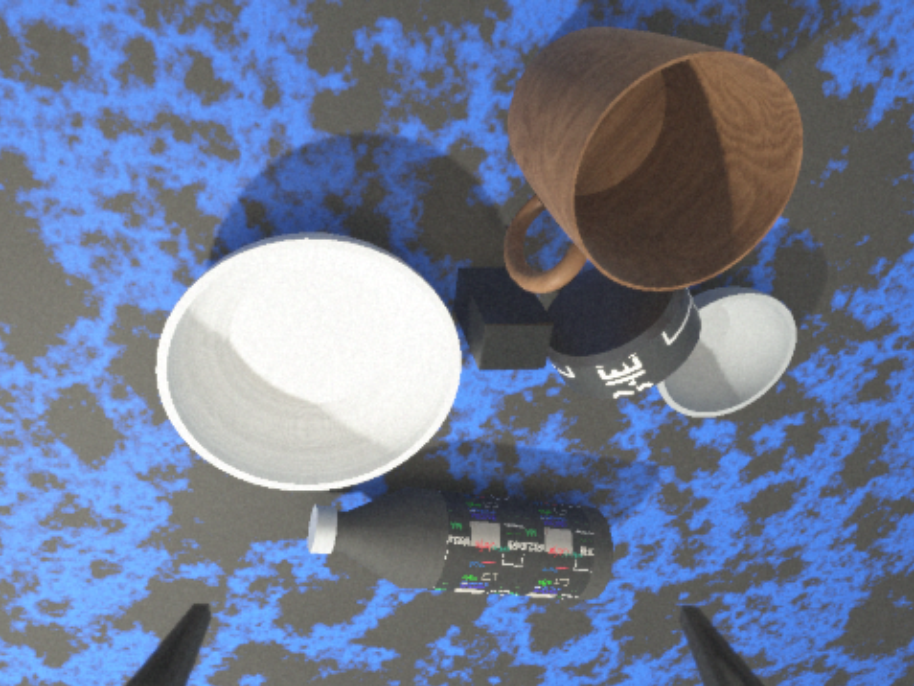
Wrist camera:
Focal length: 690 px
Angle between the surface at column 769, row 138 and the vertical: 1°
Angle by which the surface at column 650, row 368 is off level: 0°
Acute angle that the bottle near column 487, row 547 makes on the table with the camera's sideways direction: 18°
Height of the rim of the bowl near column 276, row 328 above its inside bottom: 1.7 inches
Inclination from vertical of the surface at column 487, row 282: 0°
